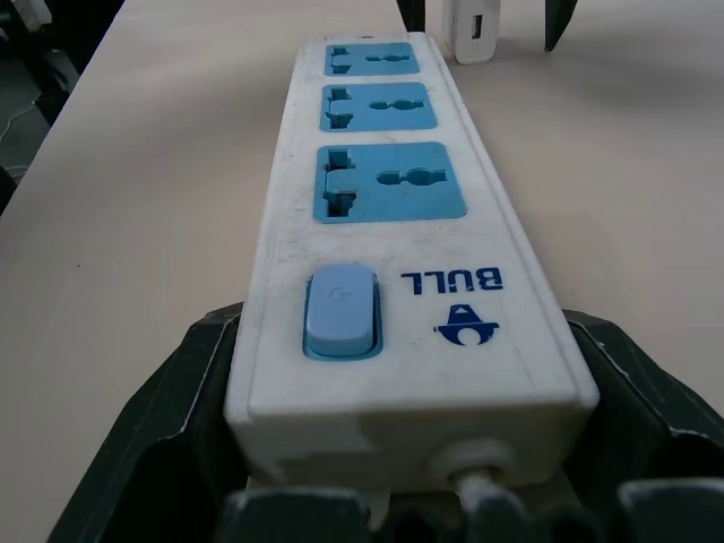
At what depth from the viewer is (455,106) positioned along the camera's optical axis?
0.436 ft

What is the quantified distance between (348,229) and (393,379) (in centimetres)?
3.6

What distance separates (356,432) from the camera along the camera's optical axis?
0.064 meters

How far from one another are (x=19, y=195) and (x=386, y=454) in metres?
0.191

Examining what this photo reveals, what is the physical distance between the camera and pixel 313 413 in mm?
61

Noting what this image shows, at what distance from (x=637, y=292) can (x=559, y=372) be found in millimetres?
76

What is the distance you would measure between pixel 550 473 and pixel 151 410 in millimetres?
63

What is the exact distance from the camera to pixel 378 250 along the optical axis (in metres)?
0.084

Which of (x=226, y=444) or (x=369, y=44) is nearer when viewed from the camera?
(x=226, y=444)

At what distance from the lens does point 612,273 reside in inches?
5.05

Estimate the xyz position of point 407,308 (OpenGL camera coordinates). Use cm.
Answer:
(0.8, -0.6, -7.3)

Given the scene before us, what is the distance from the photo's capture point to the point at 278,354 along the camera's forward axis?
68 mm

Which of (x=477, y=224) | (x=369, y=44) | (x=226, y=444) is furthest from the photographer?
(x=369, y=44)

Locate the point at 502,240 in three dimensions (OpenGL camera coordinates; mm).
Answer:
(28, 6, -85)

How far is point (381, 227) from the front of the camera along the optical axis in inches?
3.52

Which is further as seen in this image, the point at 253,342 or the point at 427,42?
the point at 427,42

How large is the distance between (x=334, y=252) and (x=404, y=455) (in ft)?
0.122

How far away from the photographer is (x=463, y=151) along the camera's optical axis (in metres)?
0.113

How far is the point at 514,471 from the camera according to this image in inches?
2.81

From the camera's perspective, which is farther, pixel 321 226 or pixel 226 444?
pixel 321 226

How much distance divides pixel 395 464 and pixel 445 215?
1.92 inches

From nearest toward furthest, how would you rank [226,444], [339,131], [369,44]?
[226,444], [339,131], [369,44]

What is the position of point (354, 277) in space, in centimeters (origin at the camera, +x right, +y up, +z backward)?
(0.0, -0.1, -7.4)
